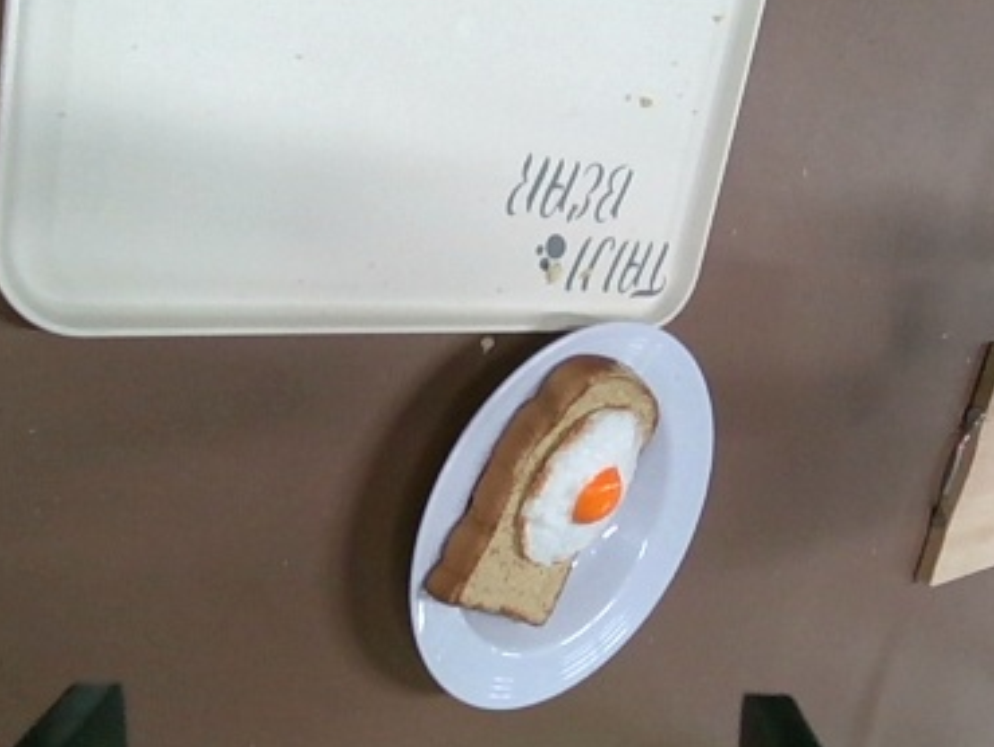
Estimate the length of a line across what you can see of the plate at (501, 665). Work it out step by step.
True size ≈ 21.8 cm
Opposite edges: (468, 703), (655, 328)
Apparent size = √((655 - 468)² + (703 - 328)²) = 419 px
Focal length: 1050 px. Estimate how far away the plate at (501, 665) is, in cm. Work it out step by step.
Depth = focal length · true size / apparent size = 1050 · 21.8 / 419 = 54.6 cm
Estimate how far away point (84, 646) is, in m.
0.41
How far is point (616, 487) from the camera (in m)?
0.53
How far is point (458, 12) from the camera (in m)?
0.44
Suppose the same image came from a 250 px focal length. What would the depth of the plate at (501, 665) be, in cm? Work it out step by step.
Depth = focal length · true size / apparent size = 250 · 21.8 / 419 = 13.0 cm
